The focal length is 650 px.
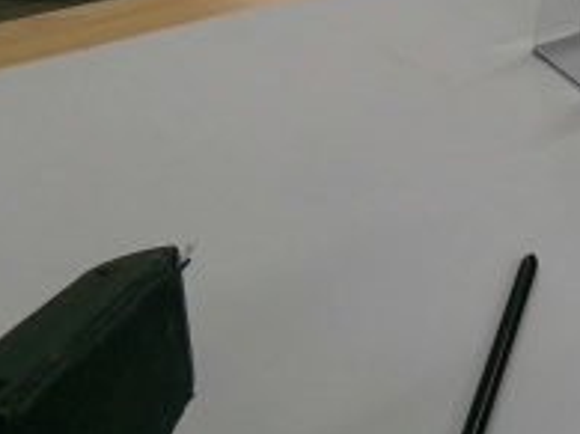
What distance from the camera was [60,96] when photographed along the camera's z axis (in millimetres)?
366

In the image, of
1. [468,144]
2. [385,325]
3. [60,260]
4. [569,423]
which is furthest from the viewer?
[468,144]

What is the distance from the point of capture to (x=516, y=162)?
0.988 ft

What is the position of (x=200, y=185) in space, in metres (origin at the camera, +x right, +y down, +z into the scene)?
(-0.039, -0.014, 0.307)

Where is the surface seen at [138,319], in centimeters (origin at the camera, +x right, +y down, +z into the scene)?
(-1.8, 1.2, 8.2)

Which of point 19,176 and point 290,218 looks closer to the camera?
point 290,218

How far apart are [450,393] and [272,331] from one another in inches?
2.75

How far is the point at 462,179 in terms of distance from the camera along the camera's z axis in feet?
0.971

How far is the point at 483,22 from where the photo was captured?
0.398 meters

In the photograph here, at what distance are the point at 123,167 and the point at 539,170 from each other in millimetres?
196

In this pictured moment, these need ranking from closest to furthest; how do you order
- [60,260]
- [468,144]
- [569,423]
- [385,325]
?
[569,423] → [385,325] → [60,260] → [468,144]

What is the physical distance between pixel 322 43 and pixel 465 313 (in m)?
0.210

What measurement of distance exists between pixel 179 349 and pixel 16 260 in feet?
0.697

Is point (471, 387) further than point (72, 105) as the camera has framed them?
No

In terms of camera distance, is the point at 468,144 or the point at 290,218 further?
the point at 468,144

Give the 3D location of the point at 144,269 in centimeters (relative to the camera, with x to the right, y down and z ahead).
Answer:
(-1.8, 0.7, 8.8)

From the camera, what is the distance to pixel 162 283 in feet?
0.287

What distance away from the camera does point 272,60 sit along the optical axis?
0.379 meters

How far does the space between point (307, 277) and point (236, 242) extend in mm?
37

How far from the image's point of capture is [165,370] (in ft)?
0.288

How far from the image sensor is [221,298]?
25.8 centimetres

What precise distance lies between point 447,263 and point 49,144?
0.201 m

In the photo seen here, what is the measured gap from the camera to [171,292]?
0.294 ft
